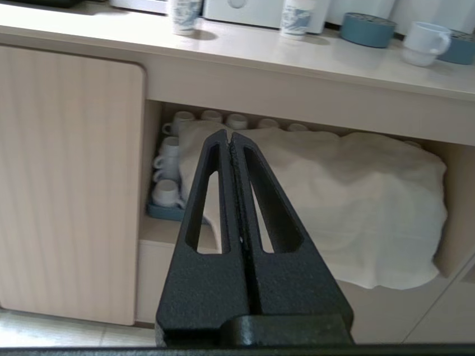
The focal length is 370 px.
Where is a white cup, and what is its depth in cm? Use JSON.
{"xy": [166, 191], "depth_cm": 95.8}
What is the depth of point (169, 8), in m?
0.685
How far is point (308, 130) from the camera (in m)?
1.059
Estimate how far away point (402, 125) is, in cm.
69.4
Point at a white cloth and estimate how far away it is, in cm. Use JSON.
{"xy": [360, 180], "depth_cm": 90.3}
